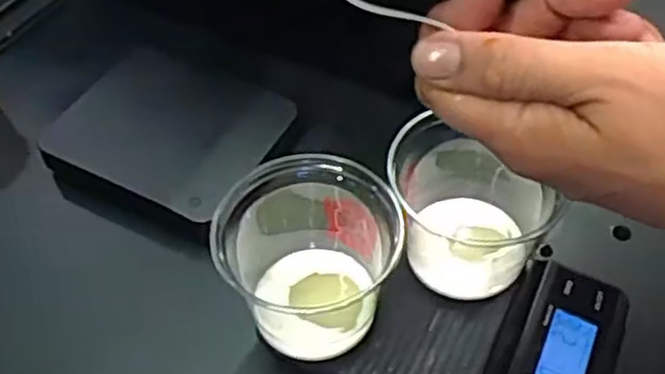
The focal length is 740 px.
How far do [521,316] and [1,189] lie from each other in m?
0.39

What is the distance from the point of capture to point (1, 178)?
0.56 m

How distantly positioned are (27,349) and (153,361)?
100mm

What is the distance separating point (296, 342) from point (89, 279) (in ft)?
0.59

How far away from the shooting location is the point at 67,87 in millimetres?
625

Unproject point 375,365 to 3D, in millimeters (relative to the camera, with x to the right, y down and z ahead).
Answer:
(24, 100, 415)

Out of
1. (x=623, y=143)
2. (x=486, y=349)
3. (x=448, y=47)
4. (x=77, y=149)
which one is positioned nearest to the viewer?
(x=623, y=143)

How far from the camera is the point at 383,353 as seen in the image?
419 mm

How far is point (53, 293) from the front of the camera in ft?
1.70

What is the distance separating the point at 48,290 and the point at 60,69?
21.5cm

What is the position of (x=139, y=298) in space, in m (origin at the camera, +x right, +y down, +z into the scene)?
(-0.130, 0.075, 0.496)

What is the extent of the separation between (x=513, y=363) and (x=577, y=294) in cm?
6.5

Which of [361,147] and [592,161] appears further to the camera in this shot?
[361,147]

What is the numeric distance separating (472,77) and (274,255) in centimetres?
23.2

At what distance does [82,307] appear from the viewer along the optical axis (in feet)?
1.66

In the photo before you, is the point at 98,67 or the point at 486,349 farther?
the point at 98,67

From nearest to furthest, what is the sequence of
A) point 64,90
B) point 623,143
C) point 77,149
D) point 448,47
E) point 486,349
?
point 623,143 → point 448,47 → point 486,349 → point 77,149 → point 64,90

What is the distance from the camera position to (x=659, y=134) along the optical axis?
0.701 feet

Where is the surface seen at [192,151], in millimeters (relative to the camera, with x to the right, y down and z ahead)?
(-98, -25, 517)

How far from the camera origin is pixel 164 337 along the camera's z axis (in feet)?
1.56

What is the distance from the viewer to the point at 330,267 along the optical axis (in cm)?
44.2

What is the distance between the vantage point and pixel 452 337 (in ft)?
1.40

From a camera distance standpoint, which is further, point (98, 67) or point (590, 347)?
point (98, 67)
